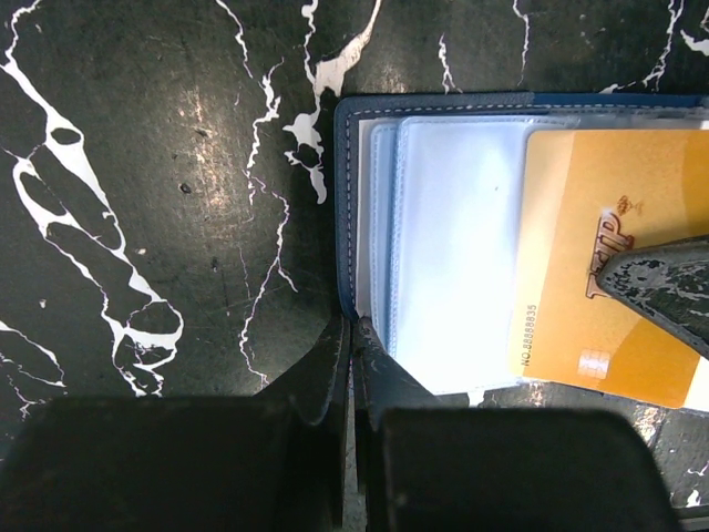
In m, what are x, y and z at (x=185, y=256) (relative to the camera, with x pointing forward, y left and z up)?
(0.137, 0.054, 0.004)

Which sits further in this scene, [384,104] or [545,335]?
[545,335]

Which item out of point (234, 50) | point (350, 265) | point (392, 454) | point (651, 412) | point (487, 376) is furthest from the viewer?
point (651, 412)

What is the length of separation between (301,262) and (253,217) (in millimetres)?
21

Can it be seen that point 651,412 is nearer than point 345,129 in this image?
No

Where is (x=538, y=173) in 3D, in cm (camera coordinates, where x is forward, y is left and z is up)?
(12.7, -5.4, 2.9)

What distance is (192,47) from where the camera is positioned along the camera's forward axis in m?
0.112

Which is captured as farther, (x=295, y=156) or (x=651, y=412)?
(x=651, y=412)

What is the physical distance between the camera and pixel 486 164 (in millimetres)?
126

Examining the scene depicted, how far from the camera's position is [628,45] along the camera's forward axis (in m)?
0.120

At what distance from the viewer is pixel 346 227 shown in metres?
0.130

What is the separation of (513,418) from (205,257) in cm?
12.2

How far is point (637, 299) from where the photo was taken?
122 mm

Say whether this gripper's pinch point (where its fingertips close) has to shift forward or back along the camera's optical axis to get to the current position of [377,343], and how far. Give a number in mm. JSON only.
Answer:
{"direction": "back", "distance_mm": 34}

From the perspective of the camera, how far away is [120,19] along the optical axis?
108mm

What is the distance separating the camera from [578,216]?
0.421ft

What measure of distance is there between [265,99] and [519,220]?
83 millimetres

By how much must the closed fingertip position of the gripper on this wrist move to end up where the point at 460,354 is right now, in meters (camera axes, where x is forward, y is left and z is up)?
(0.002, -0.038, -0.010)

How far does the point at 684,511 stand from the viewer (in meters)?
0.220

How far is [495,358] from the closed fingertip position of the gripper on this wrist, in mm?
53

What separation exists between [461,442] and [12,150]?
0.143 m

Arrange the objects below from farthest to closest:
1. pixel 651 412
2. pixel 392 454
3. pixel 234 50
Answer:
pixel 651 412 → pixel 234 50 → pixel 392 454

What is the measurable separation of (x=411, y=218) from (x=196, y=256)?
6.9cm

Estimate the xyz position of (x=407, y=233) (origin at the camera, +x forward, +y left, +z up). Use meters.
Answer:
(0.131, -0.015, 0.011)

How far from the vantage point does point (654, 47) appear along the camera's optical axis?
0.121 metres

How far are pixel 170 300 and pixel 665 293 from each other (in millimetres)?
149

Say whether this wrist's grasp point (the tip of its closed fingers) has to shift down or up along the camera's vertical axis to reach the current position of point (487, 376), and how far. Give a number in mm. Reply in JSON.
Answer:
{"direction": "down", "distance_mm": 19}
